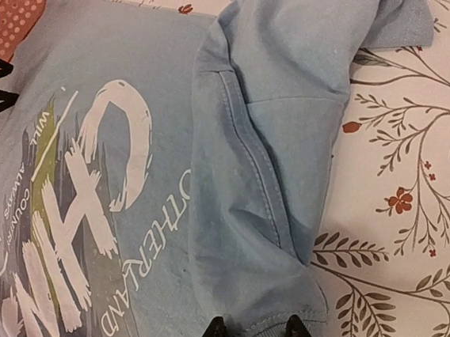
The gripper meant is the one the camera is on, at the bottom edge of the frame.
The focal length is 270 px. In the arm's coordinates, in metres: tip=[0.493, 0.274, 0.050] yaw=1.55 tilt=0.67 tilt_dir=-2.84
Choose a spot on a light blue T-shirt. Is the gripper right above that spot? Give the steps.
Light blue T-shirt: at (166, 138)
Where the gripper would land: (259, 321)
Error right in the picture ≈ -0.065 m
Error up in the picture ≈ 0.098 m
Picture right, in the arm's axes = (cos(yaw), sin(yaw)) = (cos(1.55), sin(1.55)) = (0.021, 1.000)
Picture up, in the arm's axes = (-sin(yaw), cos(yaw)) = (-1.000, 0.021)
Move = error right · picture right + error up · picture up = -0.065 · (0.021, 1.000) + 0.098 · (-1.000, 0.021) = (-0.099, -0.063) m
New position = tip + move = (0.493, 0.274) + (-0.099, -0.063) = (0.394, 0.211) m
Length of the move = √((-0.099)² + (-0.063)²) = 0.117 m
Lined up (within 0.02 m)? 0.117 ≥ 0.02, so no
